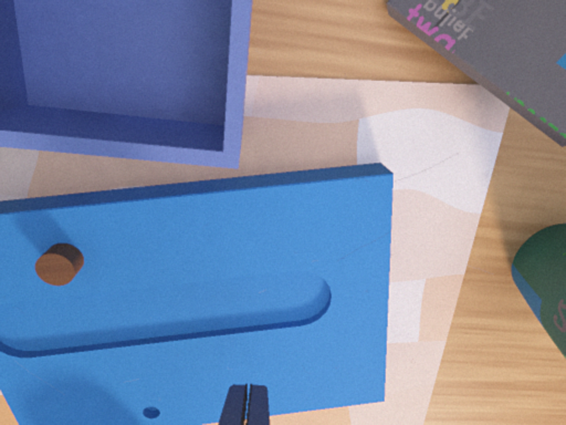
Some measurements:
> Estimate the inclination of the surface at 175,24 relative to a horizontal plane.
~0°
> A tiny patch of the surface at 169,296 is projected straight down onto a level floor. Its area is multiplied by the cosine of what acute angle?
~0°
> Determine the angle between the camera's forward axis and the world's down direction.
~24°
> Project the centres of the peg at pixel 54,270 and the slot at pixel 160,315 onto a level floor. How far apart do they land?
~46 millimetres
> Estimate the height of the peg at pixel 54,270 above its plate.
~9 millimetres
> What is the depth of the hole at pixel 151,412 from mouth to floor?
~5 millimetres
